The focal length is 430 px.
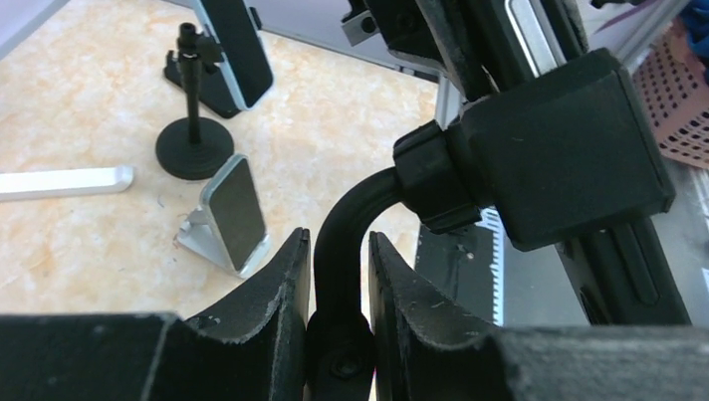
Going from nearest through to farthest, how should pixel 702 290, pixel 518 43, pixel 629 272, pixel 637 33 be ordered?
pixel 518 43 < pixel 629 272 < pixel 702 290 < pixel 637 33

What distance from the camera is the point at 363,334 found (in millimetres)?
128

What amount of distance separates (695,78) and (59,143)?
3.352ft

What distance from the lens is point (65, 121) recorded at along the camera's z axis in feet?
2.006

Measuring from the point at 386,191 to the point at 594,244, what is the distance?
59mm

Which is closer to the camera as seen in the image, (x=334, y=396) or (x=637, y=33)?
(x=334, y=396)

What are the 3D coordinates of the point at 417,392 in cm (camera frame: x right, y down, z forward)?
(0.9, 2.8, 6.3)

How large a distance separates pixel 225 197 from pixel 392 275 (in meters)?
0.369

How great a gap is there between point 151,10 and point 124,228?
468mm

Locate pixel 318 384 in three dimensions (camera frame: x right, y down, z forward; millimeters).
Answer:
(-11, 54, 128)

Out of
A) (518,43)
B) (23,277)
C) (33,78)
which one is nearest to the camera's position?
(518,43)

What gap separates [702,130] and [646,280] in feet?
2.776

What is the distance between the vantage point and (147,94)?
672mm

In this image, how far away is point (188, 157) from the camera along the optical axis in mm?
606

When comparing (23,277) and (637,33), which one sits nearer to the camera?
(23,277)

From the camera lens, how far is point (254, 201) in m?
0.505

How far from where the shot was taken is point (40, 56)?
66.7 cm

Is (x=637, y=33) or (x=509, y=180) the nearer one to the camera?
(x=509, y=180)

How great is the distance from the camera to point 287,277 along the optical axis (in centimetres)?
10.0

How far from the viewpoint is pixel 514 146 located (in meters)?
0.108

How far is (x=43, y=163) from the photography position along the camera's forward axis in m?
0.569

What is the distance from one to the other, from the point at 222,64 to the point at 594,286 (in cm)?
41.9

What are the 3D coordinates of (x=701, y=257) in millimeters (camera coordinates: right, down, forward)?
(575, 94, 729)
